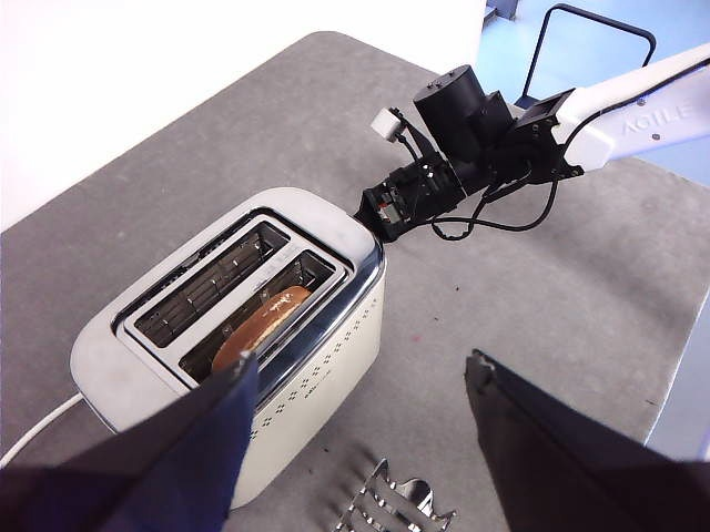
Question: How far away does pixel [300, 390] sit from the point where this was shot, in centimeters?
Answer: 40.2 cm

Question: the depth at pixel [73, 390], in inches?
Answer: 21.7 in

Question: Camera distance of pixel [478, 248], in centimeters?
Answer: 67.1 cm

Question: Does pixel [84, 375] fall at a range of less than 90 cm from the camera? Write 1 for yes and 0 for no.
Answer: 1

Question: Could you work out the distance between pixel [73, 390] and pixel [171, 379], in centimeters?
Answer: 26.2 cm

